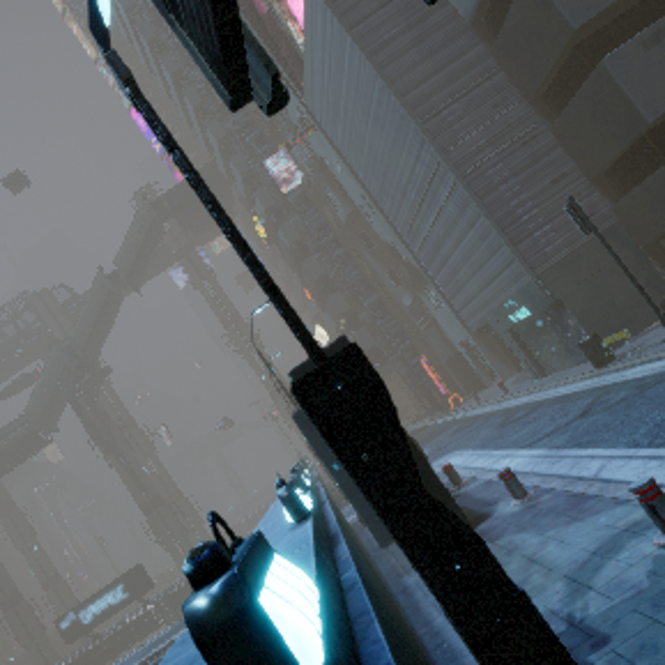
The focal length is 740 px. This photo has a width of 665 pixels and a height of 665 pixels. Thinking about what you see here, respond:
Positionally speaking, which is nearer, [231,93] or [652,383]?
[231,93]

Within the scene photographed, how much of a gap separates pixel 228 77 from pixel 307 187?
156 ft

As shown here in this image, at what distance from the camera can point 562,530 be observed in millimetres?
9496

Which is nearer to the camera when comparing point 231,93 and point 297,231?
point 231,93

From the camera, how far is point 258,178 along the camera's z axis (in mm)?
50811

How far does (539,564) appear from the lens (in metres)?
8.76

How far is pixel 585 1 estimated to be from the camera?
20.2 m

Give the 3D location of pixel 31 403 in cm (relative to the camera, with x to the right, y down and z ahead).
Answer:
(-2547, 601, 5897)

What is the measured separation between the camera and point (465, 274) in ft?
93.0

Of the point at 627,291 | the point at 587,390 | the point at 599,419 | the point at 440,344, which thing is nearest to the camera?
the point at 599,419

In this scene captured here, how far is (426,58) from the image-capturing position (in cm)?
2412

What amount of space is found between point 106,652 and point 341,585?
54029 millimetres

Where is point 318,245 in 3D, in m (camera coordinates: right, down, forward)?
(-1.20, -5.69, 50.10)

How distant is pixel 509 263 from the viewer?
24.1 m

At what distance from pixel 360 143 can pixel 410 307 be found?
18378 millimetres

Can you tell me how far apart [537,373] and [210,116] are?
3422 cm

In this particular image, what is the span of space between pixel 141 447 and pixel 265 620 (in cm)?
7592

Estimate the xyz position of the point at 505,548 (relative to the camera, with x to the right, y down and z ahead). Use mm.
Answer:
(2308, 2989, 10232)

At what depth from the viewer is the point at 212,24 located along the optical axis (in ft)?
13.0

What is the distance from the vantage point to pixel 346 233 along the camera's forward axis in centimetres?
4880

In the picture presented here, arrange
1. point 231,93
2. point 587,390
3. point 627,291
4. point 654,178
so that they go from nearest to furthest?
point 231,93 < point 587,390 < point 654,178 < point 627,291

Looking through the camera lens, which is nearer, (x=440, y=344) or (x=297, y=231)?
(x=440, y=344)

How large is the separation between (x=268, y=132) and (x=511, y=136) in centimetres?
3009
